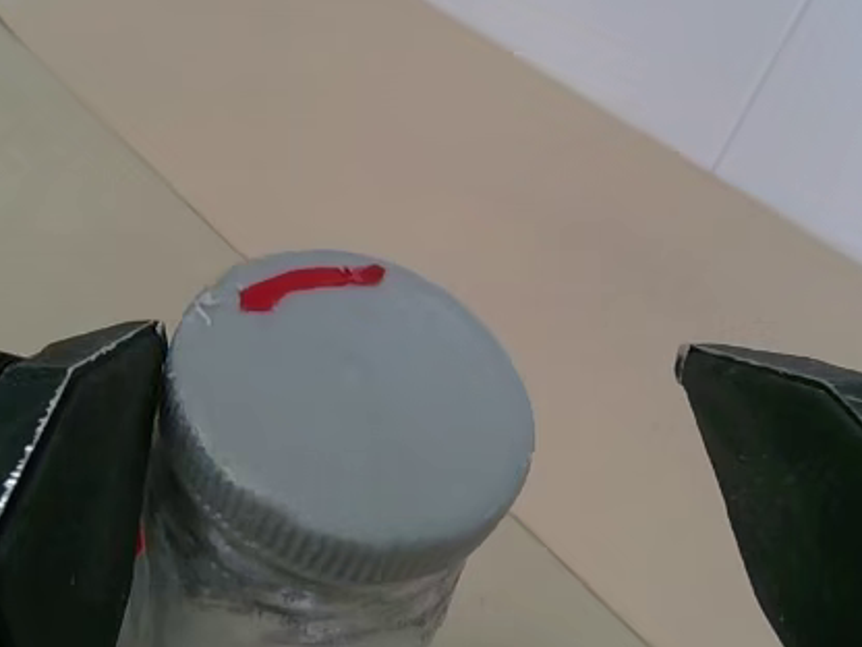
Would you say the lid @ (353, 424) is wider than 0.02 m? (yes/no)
yes
